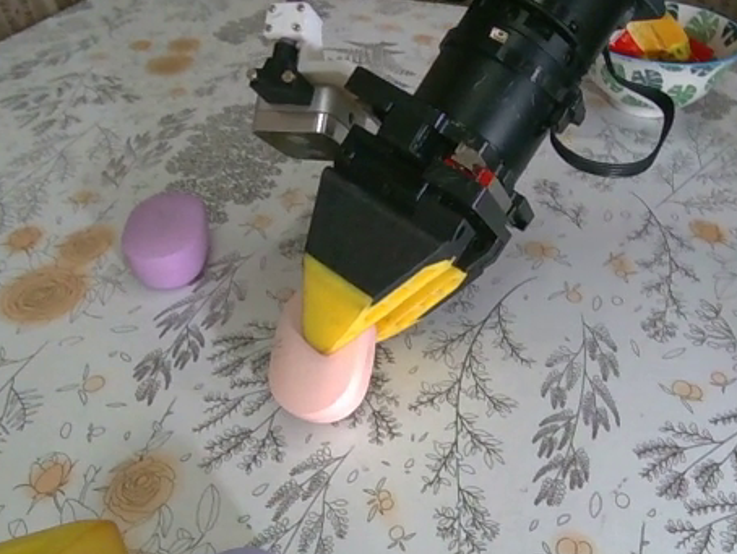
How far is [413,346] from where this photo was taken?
1.003 feet

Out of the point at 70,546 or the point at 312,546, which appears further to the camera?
the point at 312,546

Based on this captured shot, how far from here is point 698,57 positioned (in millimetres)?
459

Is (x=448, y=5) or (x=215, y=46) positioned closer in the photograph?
(x=215, y=46)

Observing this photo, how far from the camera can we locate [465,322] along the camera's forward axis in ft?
1.037

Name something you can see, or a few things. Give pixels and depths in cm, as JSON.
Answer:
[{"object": "tablecloth", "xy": [687, 332], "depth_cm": 30.1}]

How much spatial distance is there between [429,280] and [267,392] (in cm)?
9.4

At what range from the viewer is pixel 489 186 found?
23.0 centimetres

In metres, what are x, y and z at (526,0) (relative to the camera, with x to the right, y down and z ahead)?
(0.060, -0.105, 0.241)

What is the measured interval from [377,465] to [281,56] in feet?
0.583

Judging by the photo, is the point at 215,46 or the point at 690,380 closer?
the point at 690,380

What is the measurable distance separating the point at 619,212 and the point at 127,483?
305 millimetres

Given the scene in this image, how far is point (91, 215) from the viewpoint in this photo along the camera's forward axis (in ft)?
1.322

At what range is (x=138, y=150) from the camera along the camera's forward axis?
0.460m

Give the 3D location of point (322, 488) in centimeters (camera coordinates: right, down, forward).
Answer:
(-1.8, 8.5, 25.2)

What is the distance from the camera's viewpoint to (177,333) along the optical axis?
1.058ft

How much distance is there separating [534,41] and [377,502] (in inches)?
7.45

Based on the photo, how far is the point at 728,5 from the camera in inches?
23.51
